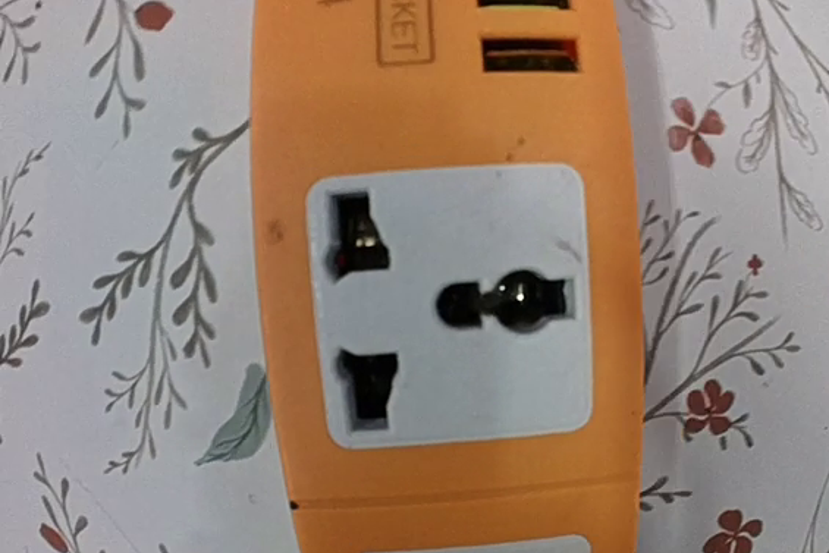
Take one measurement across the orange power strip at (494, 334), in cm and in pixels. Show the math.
True size ~ 4.7 cm
Edge pixels: (264, 334), (641, 334)
Apparent size = 641 - 264 = 377 px
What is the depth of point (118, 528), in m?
0.09
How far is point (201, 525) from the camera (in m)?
0.10
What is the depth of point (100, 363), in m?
0.09
